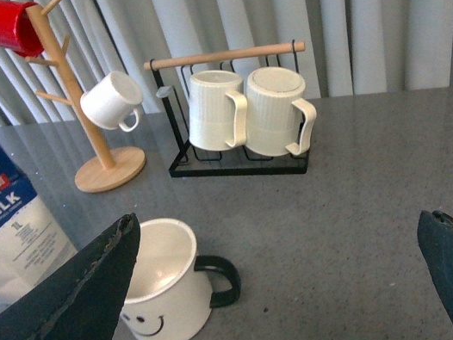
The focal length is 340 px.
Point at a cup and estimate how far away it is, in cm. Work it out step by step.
Pixel: (276, 109)
Edge pixels: (280, 155), (282, 68)
Size in the image = sqrt((282 - 280)^2 + (155 - 68)^2) = 87 px
Actual size: about 11.6 cm
Depth = focal length * actual size / size in the image = 340 * 11.6 / 87 = 45.3 cm
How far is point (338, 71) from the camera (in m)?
0.672
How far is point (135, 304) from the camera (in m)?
0.273
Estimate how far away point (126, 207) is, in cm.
52.6
